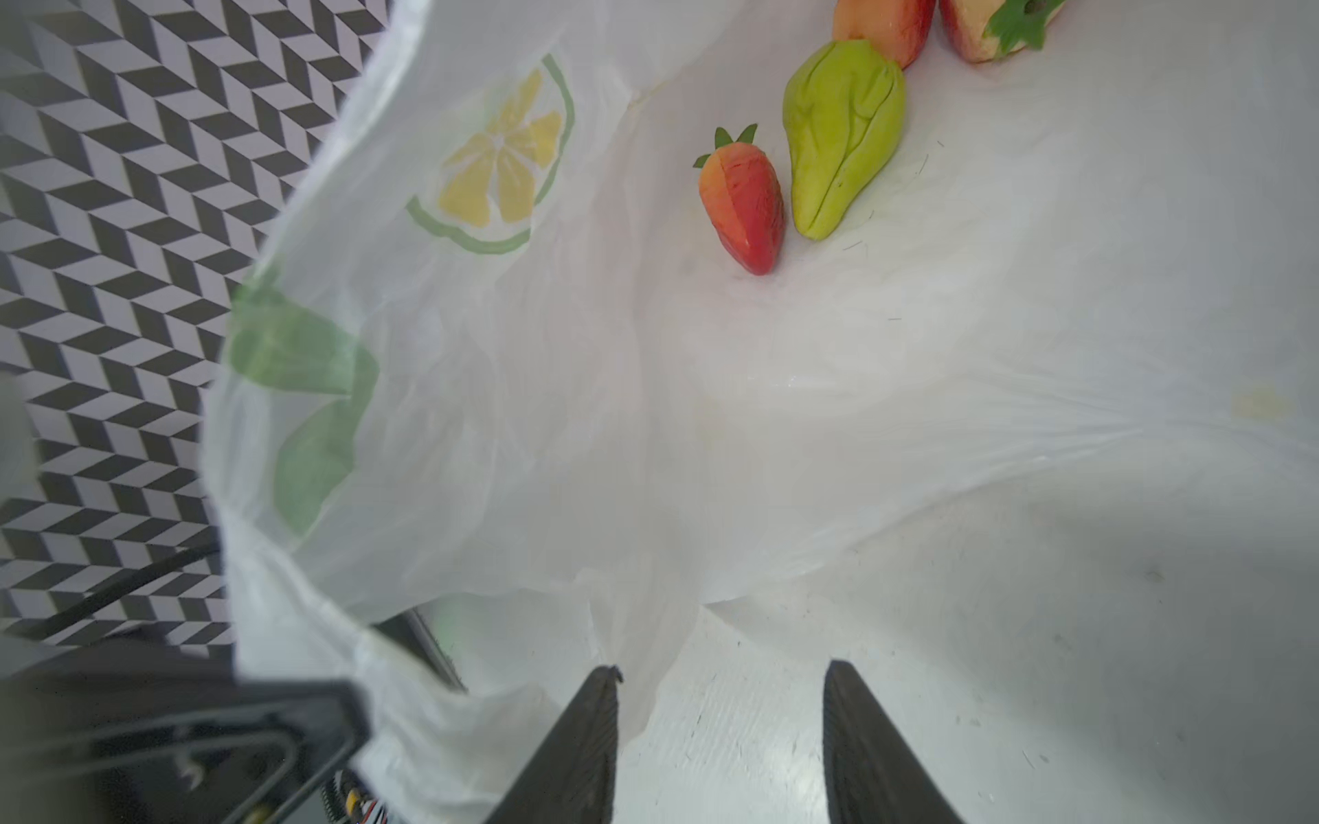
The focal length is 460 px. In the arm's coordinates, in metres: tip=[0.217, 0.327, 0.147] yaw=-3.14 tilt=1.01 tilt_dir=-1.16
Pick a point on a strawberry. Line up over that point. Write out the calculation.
Strawberry: pixel (739, 181)
Where the gripper would land: (850, 663)
Error right in the image: about -0.012 m
Error up in the image: about 0.225 m
Image right, in the arm's axes = (cos(yaw), sin(yaw)) = (cos(-3.14), sin(-3.14)) = (-1.000, -0.002)
Image up, in the arm's axes = (-sin(yaw), cos(yaw)) = (0.002, -1.000)
Move = error right * image right + error up * image up = -0.012 * (-1.000, -0.002) + 0.225 * (0.002, -1.000) = (0.012, -0.225) m
New position = tip + move = (0.217, 0.327) + (0.012, -0.225) = (0.229, 0.102) m
Length of the move = sqrt(0.012^2 + (-0.225)^2) = 0.225 m
Lined up before the move (within 0.02 m)? 0.225 >= 0.02, so no
